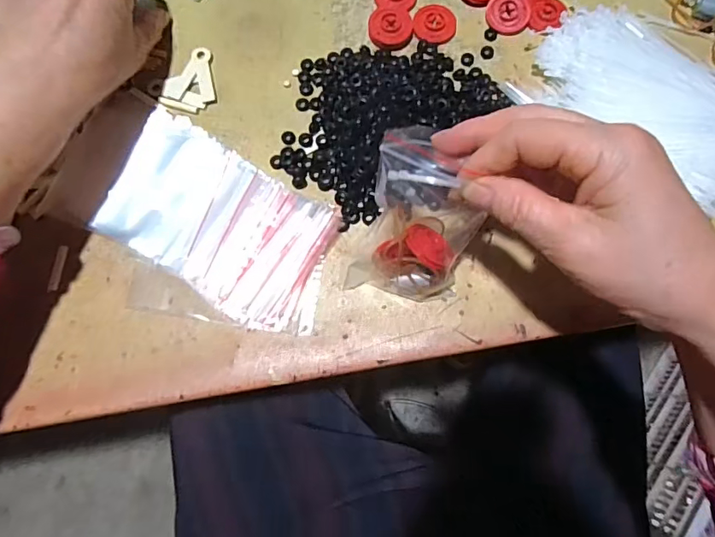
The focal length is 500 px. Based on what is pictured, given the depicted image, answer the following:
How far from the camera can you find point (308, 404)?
435mm

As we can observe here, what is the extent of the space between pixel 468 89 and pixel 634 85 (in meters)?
0.112

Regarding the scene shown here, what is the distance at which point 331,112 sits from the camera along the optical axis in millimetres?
337

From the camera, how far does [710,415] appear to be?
238 mm

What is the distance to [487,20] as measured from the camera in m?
0.360

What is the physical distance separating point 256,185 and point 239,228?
3.3 centimetres

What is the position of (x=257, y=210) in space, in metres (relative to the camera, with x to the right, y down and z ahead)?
(-0.066, -0.040, 0.331)

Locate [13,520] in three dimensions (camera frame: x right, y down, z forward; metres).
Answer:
(-0.633, 0.458, 0.985)

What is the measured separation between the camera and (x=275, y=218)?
329 mm

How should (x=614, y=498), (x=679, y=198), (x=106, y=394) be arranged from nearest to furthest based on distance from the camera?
(x=679, y=198) → (x=106, y=394) → (x=614, y=498)

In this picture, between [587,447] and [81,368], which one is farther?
[587,447]

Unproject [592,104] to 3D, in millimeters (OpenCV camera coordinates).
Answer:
(164, -115, 333)

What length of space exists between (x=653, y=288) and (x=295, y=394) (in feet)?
1.005

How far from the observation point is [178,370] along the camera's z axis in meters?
0.319

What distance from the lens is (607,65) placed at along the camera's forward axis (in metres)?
0.329

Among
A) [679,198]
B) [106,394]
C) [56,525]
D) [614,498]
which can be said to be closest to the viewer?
[679,198]

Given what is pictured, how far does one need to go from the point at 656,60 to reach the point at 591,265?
9.19 inches

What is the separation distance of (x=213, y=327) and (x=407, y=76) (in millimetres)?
214

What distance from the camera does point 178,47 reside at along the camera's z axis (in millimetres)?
363

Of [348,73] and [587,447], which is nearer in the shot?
[348,73]

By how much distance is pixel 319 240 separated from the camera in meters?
0.328

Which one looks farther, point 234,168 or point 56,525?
point 56,525

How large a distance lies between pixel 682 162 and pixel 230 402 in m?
0.367
